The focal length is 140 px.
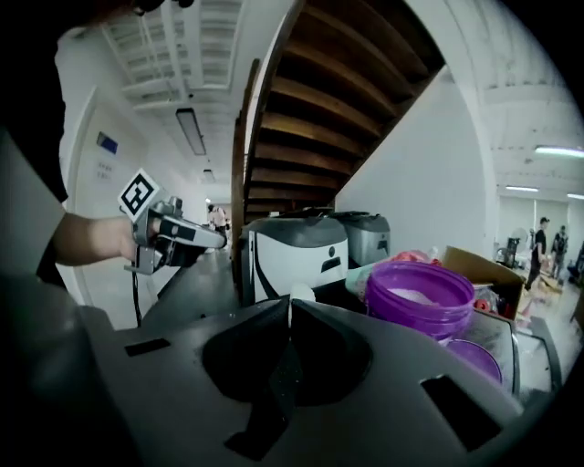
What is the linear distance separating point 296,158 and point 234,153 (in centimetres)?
77.4

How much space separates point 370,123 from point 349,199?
2.994 ft

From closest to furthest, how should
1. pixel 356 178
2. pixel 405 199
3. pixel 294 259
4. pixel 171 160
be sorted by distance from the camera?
pixel 294 259 → pixel 405 199 → pixel 356 178 → pixel 171 160

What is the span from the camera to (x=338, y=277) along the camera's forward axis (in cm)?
71.0

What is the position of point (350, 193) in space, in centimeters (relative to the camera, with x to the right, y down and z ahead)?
(77.3, -50.2, 165.5)

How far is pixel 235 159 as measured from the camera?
1.453m

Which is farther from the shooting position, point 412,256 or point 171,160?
point 171,160

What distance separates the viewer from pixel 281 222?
670 millimetres

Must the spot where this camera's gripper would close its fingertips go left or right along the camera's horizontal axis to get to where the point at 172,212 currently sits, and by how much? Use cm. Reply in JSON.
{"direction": "left", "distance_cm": 19.7}

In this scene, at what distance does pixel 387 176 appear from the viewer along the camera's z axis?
1.184 meters

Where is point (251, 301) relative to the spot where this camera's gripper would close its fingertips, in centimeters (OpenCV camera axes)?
(-25.1, 39.9, 72.6)

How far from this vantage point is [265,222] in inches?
29.11

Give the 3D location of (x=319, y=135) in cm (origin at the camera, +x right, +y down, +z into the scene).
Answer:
(26.1, -87.6, 107.3)

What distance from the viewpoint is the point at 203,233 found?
191mm

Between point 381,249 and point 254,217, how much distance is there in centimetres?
159.9

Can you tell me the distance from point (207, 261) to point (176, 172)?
2.182 m

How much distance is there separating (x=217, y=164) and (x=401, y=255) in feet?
13.945

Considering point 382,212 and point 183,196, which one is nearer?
point 382,212

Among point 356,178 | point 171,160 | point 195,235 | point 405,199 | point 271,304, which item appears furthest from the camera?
point 171,160

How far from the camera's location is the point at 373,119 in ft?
3.340

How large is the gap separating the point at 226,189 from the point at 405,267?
5.114 metres

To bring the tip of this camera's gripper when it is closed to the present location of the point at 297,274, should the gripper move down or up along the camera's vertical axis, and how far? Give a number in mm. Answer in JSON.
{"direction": "down", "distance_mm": 129}

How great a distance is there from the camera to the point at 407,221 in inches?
42.10

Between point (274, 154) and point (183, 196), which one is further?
point (183, 196)

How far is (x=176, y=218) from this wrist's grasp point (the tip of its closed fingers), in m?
0.204

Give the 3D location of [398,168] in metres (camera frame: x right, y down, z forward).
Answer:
(1.046, -0.628, 1.066)

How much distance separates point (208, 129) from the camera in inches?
70.20
